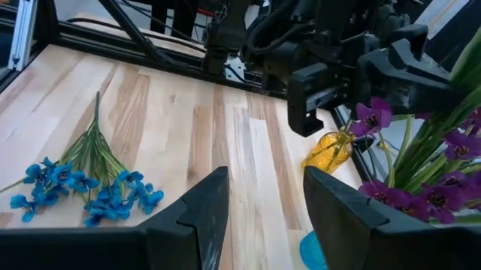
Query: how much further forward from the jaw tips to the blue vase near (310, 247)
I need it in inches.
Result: 7.7
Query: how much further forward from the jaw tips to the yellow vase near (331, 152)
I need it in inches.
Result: 13.1
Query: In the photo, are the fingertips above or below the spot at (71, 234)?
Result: above
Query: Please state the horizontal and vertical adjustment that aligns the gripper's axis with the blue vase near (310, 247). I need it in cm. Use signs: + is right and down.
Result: [9.2, 23.8]
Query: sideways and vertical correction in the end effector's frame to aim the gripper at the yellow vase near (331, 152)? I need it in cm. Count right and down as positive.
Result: [15.9, 14.0]
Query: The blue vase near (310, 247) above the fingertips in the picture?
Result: no
